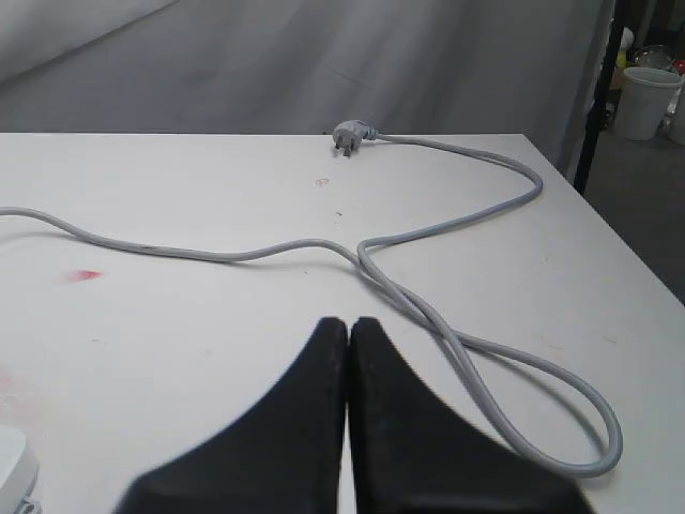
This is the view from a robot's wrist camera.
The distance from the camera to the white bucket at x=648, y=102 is 2.33 meters.
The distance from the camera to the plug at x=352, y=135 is 0.62 meters.
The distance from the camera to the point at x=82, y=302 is 0.39 meters.
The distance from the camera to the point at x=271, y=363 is 0.35 meters.
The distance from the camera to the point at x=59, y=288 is 0.41 meters.
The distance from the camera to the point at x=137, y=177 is 0.56 meters.
